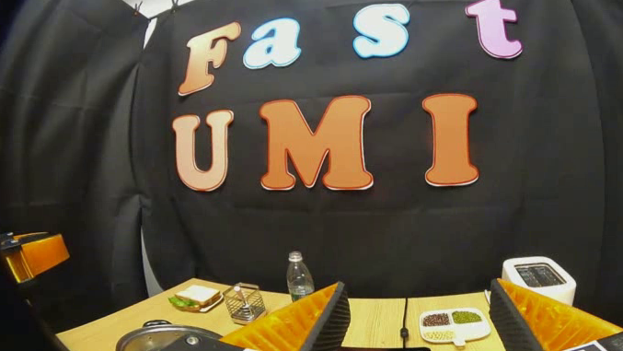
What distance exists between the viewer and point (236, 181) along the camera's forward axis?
101.2cm

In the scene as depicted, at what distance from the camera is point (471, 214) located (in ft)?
2.50

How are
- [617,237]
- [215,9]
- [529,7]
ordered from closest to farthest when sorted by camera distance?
[617,237], [529,7], [215,9]

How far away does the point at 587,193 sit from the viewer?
24.31 inches

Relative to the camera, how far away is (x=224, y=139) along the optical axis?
101.6 cm

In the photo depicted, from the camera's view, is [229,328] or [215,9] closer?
[229,328]

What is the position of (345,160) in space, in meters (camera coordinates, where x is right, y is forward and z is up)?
(0.102, 0.889, 0.050)

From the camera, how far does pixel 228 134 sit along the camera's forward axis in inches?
40.18

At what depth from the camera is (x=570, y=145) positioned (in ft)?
2.12

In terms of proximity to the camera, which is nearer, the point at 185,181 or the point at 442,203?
the point at 442,203

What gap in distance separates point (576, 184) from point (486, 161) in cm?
32.5

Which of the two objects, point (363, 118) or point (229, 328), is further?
point (363, 118)

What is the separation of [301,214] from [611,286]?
43.31 inches

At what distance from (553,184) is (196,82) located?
130.2 cm

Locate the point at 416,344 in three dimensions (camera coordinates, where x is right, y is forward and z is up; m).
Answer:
(0.184, 0.507, -0.413)

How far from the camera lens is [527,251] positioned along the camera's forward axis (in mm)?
697

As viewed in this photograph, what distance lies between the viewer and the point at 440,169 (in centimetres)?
79.6

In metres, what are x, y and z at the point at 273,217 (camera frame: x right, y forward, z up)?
(-0.130, 0.972, -0.156)

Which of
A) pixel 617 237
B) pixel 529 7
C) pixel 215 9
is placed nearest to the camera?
pixel 617 237

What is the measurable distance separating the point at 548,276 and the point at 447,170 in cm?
47.4

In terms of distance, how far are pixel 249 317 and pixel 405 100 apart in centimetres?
83.6

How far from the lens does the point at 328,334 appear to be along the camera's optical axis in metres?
0.11

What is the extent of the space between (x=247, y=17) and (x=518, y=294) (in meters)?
1.24
